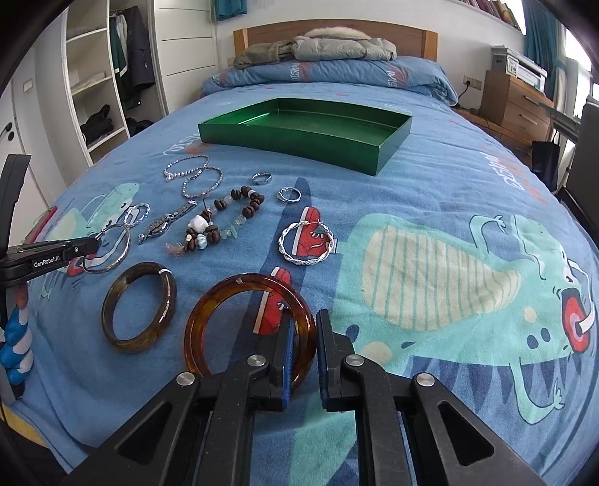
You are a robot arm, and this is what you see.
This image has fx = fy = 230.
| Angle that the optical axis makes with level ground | 47 deg |
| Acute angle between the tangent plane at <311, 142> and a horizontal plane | 85 deg |
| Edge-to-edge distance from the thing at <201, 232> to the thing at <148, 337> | 0.017 m |
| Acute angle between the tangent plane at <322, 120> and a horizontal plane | 1 deg |
